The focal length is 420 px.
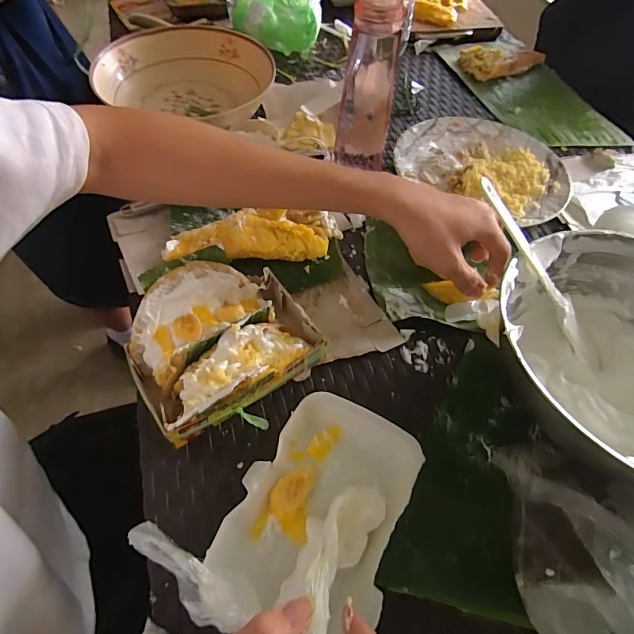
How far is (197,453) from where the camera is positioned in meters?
0.354

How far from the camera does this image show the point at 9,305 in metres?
1.241

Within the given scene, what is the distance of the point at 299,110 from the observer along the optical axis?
631 millimetres

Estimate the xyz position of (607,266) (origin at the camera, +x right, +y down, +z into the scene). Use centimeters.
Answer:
(28.2, -4.9, 42.5)

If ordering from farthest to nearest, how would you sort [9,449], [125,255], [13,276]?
[13,276], [125,255], [9,449]

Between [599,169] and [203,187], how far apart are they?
1.859ft

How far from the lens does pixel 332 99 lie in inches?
24.15

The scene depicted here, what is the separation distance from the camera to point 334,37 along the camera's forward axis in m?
0.793

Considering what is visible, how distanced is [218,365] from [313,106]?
44.4 centimetres

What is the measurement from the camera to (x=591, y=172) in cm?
60.7

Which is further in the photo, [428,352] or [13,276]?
[13,276]

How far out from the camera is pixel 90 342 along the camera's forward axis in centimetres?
121.4

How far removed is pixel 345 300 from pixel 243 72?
0.442 m

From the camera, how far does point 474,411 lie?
39.1 centimetres

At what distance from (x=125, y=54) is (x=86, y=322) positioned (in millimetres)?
857

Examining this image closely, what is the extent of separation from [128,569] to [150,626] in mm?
260

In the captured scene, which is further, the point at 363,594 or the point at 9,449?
the point at 9,449

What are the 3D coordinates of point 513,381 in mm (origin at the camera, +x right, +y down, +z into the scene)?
(186, 62, 410)

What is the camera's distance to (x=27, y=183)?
0.896ft

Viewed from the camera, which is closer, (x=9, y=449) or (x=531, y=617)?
(x=531, y=617)

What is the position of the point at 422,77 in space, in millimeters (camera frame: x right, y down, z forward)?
(182, -419, 746)

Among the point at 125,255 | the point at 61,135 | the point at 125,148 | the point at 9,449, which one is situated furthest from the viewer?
the point at 125,255
